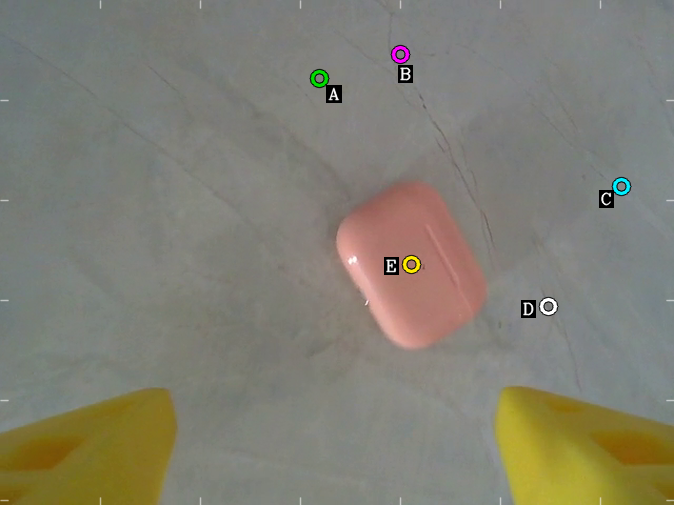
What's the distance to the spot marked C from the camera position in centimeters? 19.3 centimeters
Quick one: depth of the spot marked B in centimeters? 17.0 centimeters
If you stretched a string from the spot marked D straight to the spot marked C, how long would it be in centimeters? 6.9 centimeters
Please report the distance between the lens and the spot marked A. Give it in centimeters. 16.3 centimeters
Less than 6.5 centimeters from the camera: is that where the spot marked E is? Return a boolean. false
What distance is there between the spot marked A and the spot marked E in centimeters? 8.2 centimeters
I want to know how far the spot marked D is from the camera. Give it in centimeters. 18.5 centimeters
